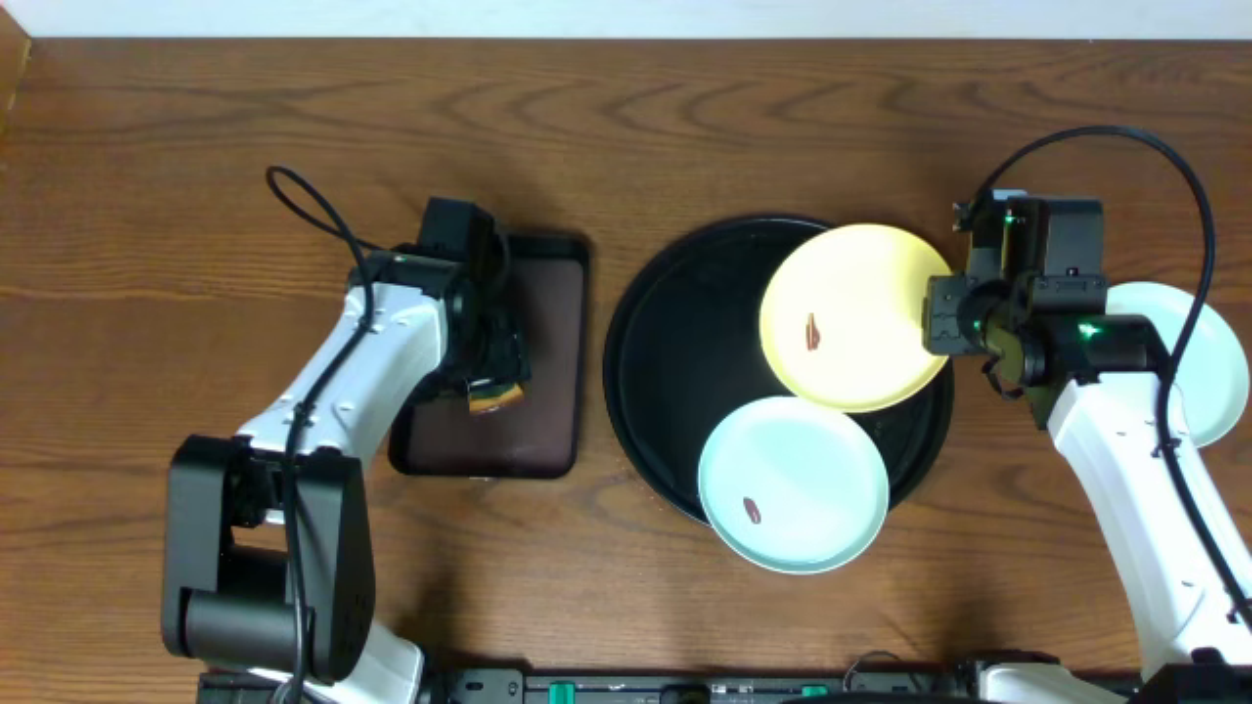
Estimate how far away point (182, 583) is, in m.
0.454
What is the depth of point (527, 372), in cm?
82.0
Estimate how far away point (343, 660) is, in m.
0.474
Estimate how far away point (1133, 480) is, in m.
0.484
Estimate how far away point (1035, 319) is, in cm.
57.2
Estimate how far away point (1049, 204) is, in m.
0.590
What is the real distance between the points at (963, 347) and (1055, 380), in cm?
18.7
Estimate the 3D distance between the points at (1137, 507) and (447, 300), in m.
0.437
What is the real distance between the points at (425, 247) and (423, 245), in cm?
0.2
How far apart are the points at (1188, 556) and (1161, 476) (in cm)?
4.8
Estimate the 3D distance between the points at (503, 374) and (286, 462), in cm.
34.3
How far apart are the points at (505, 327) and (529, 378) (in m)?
0.051
